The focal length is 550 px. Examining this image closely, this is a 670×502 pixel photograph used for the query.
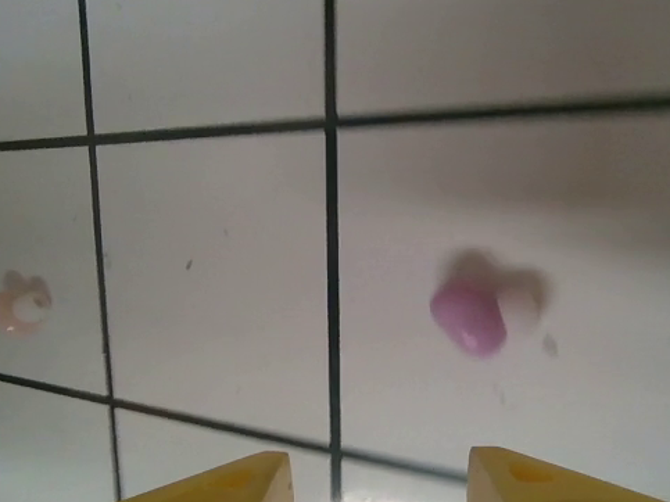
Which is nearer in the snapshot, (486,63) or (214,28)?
(486,63)

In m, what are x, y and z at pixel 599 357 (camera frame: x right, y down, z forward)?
(0.065, 0.026, 0.130)

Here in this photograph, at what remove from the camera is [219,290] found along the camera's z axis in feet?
0.61

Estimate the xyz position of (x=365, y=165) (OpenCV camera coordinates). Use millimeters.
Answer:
(9, -24, 156)

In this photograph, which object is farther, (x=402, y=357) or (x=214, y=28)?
(x=214, y=28)

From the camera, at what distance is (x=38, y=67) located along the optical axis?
8.50 inches

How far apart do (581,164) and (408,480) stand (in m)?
0.10

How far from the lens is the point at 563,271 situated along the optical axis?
0.13m

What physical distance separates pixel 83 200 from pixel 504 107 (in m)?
0.16

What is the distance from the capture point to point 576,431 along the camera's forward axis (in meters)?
0.13

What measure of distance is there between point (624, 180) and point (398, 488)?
0.11 m

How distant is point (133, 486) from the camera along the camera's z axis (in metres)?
0.21

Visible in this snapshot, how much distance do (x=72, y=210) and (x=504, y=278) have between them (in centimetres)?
16.4

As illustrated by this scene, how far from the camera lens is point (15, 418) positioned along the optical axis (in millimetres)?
247

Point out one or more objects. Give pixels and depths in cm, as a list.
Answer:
- purple bud (468, 315): 13.9 cm

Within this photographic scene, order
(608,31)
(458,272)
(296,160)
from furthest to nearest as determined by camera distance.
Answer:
(296,160) > (458,272) > (608,31)

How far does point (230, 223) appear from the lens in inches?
7.09

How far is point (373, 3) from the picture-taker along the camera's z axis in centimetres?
15.0
